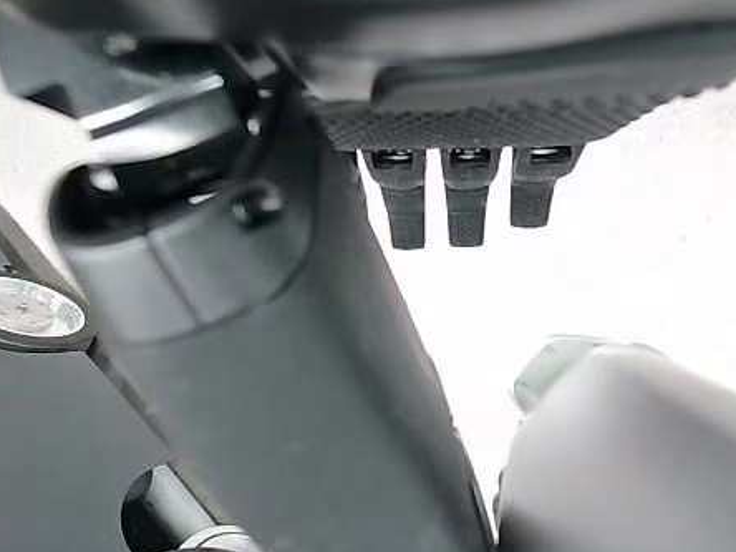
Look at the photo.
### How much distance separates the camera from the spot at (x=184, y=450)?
about 63 mm

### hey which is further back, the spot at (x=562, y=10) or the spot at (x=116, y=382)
the spot at (x=116, y=382)

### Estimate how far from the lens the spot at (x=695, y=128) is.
about 408 mm

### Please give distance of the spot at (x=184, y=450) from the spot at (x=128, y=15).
about 48 mm

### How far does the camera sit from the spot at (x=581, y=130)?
about 81 mm

